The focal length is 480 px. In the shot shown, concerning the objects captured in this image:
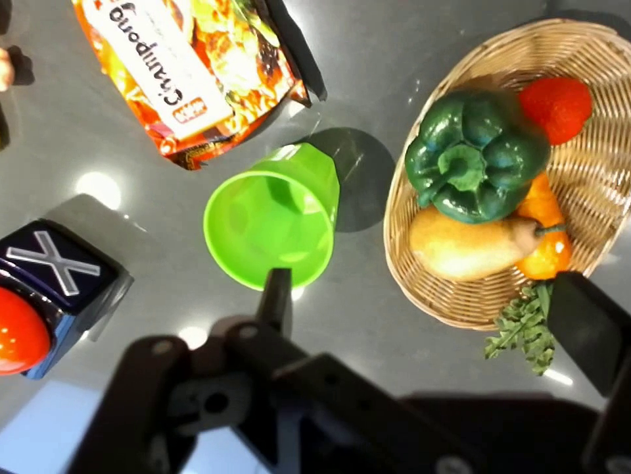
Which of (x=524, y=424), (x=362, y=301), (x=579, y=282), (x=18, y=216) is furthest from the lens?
(x=18, y=216)

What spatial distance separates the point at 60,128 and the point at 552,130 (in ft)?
1.33

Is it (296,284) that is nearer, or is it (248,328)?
(248,328)

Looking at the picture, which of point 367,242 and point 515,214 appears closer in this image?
point 515,214

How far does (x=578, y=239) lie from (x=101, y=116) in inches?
16.03

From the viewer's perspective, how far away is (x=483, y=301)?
40.0 centimetres

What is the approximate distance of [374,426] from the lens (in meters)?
0.08

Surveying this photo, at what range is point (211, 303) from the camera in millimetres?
497

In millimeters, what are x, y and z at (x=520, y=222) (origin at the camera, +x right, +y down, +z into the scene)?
(136, -9, 315)

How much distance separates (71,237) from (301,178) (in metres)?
0.30

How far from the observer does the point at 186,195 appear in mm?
447

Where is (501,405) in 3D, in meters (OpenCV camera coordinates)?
(0.036, 0.033, 0.093)

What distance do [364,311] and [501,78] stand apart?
0.24 metres

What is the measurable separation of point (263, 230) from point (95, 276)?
19.1 cm

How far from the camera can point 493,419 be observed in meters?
0.09

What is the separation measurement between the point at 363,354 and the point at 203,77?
11.86 inches

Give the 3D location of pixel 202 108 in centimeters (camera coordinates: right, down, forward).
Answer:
(-8.6, -9.8, 37.3)

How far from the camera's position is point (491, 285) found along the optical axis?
15.97 inches

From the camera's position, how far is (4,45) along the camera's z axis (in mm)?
418

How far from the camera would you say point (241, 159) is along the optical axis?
42.0 cm

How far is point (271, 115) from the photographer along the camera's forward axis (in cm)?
39.8

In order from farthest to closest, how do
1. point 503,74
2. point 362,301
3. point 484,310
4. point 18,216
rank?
point 18,216
point 362,301
point 484,310
point 503,74
